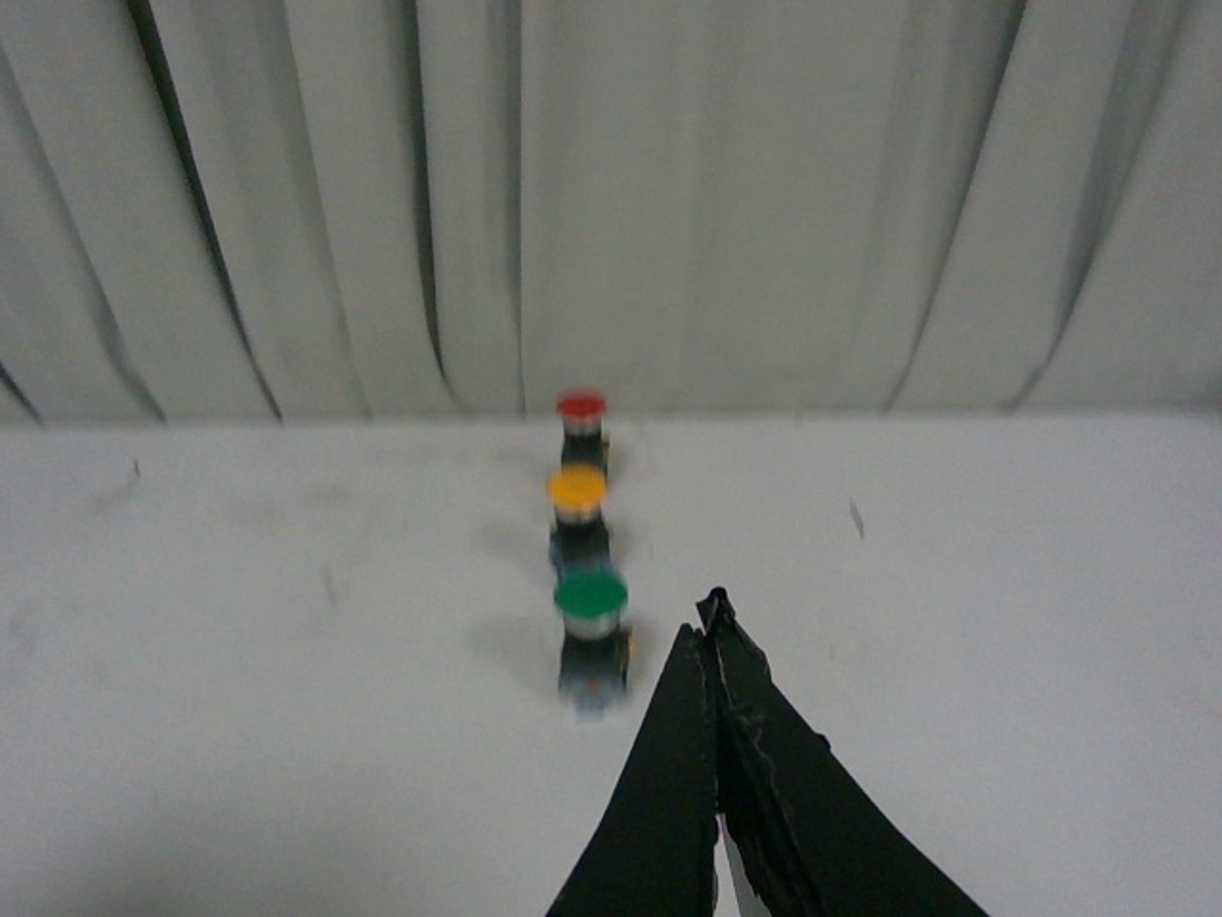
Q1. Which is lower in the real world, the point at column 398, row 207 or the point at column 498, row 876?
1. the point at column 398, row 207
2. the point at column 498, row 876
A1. 2

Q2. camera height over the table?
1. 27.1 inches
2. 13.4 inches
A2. 2

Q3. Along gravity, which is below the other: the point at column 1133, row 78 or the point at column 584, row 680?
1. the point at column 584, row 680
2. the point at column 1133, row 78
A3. 1

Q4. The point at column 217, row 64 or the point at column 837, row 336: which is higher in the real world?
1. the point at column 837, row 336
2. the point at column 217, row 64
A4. 2

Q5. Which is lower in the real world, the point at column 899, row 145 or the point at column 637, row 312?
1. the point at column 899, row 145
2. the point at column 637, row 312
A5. 2

